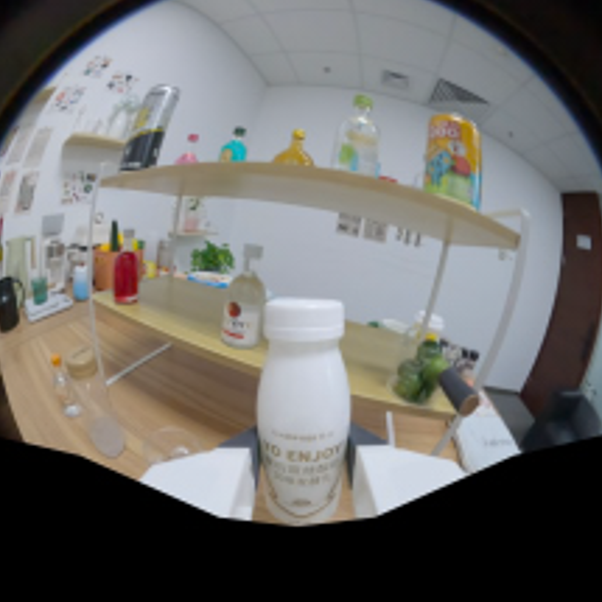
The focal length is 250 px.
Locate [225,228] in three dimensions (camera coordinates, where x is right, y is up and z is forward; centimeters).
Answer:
(-66.2, 64.5, 201.9)

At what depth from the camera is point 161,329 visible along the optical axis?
0.751 feet

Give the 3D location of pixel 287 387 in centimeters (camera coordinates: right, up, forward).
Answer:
(-0.6, -3.6, 9.7)

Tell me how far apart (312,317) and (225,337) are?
158mm

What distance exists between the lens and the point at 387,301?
6.457 feet

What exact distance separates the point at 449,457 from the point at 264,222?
2079 millimetres

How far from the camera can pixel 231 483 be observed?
0.067 metres

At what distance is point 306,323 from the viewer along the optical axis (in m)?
0.095

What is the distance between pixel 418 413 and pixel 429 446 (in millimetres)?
232

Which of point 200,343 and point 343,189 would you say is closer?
point 343,189

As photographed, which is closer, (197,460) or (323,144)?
(197,460)

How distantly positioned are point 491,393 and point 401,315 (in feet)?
4.882

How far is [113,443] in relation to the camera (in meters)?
0.181

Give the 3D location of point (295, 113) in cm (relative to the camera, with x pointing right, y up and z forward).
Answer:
(-4.3, 173.7, 175.7)

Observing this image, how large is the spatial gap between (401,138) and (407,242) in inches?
37.32

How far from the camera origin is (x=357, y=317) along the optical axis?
6.748ft

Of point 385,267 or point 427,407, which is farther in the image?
point 385,267

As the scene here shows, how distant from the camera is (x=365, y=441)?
4.04 inches

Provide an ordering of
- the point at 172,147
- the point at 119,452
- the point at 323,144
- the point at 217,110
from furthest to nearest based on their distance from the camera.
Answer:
the point at 323,144 > the point at 217,110 > the point at 172,147 > the point at 119,452

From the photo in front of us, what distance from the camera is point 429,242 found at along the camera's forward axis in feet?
5.845

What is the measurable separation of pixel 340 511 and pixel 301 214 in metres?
2.016

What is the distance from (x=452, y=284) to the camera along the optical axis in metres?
1.811

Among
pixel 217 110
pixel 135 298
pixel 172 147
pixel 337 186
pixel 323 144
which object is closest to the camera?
pixel 337 186
